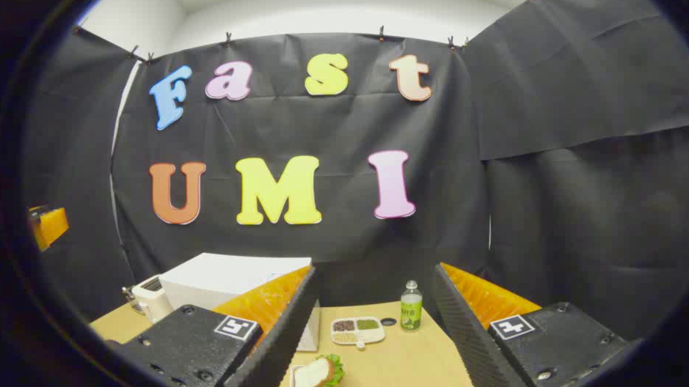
Input: is the camera less than 0.25 meters away from the green bottle @ (411,307)
Output: No
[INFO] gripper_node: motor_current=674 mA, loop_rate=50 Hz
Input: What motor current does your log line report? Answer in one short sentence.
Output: The log line reports a motor current of 674 mA.
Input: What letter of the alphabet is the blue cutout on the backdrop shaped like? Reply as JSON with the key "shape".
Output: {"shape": "F"}
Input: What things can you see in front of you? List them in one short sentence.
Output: I can see colourful letters on a black backdrop, a white box, a divided tray, a bottle with a green label, and a piece of bread with something leafy green on a table.
Input: Measure the green bottle @ (411,307) to the divided plate @ (358,330), straight line.
Output: 0.188 meters
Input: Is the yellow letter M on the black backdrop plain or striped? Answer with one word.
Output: Plain
